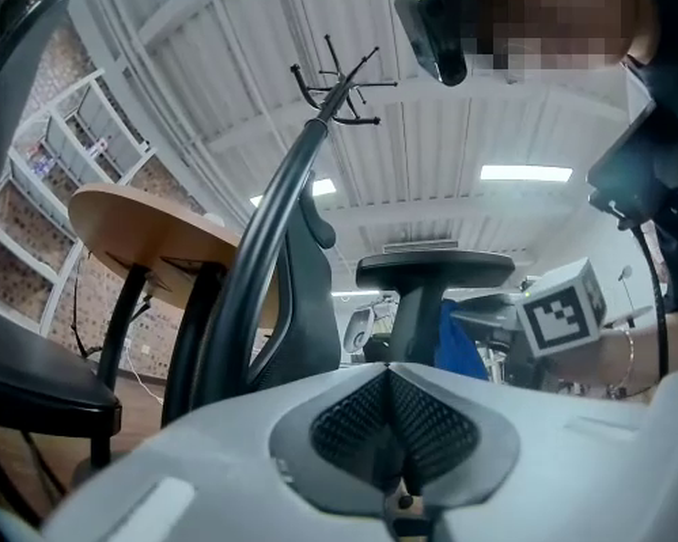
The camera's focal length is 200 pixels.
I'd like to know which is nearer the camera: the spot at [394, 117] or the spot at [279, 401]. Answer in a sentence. From the camera's viewpoint, the closer of the spot at [394, 117] and the spot at [279, 401] is the spot at [279, 401].
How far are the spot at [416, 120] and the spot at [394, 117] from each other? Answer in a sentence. The direct distance between the spot at [416, 120] and the spot at [394, 117] works out to 24.7 centimetres.
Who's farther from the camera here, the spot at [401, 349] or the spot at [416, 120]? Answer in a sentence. Depth comparison of the spot at [401, 349] and the spot at [416, 120]: the farther is the spot at [416, 120].
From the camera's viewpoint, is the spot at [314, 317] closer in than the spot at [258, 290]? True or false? false
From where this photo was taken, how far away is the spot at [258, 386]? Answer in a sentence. The estimated depth of the spot at [258, 386] from the camera is 28.9 centimetres.
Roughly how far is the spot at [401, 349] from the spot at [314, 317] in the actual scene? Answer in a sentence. Measured in 3D, the distance from the spot at [401, 349] to the spot at [314, 317] is 30.2 centimetres.
